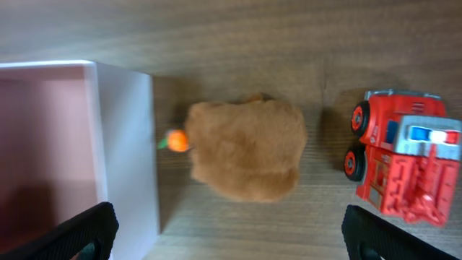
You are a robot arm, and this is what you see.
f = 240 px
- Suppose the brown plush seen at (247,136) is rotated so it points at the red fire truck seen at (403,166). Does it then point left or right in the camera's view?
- right
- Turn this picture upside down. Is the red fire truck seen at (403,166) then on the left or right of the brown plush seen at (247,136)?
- left
